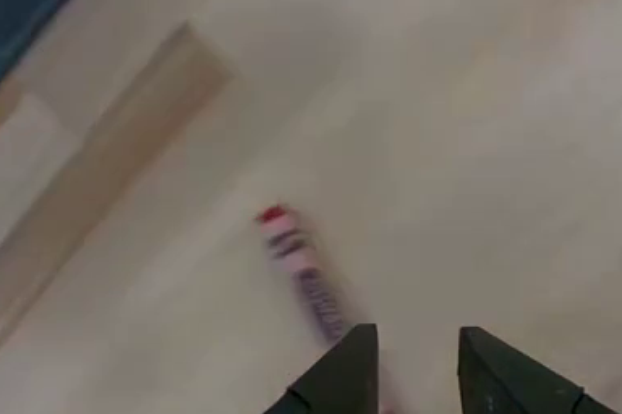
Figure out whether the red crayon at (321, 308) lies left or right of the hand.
Left, as far as I can tell.

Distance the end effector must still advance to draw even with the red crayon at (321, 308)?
The red crayon at (321, 308) is 5 cm ahead.

